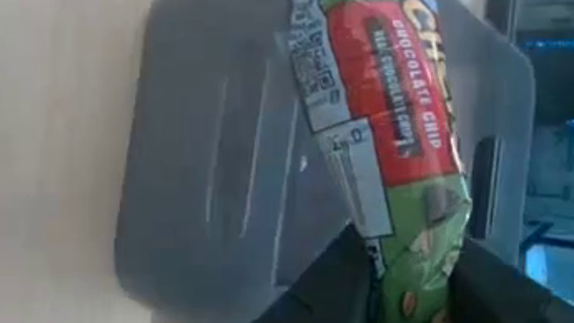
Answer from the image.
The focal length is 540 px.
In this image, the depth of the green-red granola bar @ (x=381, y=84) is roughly 3.3 inches.
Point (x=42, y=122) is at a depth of 6.8 inches.
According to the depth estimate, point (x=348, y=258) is 3.4 inches from the camera.
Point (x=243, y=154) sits 6.1 inches from the camera.
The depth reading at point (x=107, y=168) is 7.6 inches.
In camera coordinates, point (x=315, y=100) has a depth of 3.4 inches.
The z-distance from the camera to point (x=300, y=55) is 3.5 inches.
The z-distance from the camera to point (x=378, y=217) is 3.2 inches.
